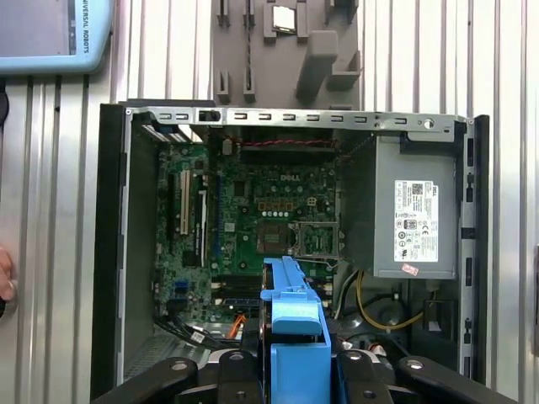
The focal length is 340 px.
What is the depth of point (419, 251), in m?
0.317
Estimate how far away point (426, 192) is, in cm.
31.9
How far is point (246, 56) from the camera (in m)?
0.472
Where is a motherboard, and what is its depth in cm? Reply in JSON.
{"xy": [231, 212], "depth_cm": 45.8}
